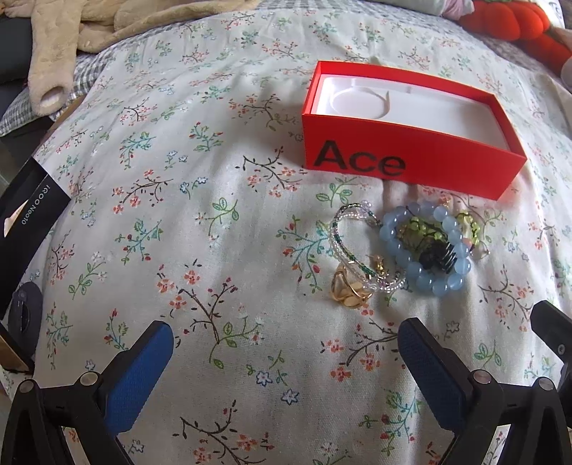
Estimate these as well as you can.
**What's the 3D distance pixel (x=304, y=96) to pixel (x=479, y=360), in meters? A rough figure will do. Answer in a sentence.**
The estimated distance from pixel (x=479, y=360) to pixel (x=304, y=96) is 0.29m.

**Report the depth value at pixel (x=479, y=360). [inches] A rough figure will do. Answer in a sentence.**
Pixel (x=479, y=360) has a depth from the camera of 5in.

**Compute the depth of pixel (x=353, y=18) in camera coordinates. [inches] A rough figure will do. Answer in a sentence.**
Pixel (x=353, y=18) is at a depth of 13in.

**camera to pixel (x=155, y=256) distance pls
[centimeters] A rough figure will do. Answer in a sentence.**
In camera coordinates, pixel (x=155, y=256) has a depth of 18cm.

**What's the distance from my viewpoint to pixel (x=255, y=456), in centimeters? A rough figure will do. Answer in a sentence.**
Looking through the camera, pixel (x=255, y=456) is about 11cm away.

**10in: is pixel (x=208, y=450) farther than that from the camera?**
No.

